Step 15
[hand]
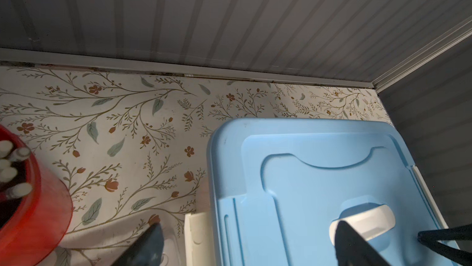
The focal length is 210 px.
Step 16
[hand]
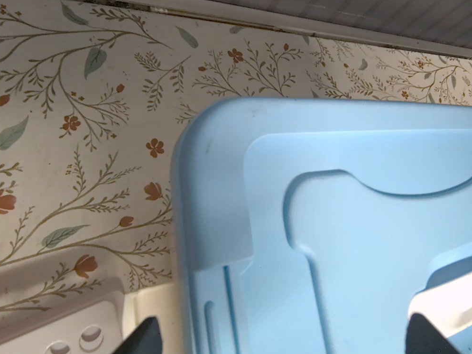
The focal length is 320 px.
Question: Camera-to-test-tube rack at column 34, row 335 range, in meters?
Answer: 0.189 meters

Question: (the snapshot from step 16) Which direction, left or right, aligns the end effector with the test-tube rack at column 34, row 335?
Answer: Left

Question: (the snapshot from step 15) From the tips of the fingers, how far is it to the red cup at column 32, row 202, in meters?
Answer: 0.158 meters

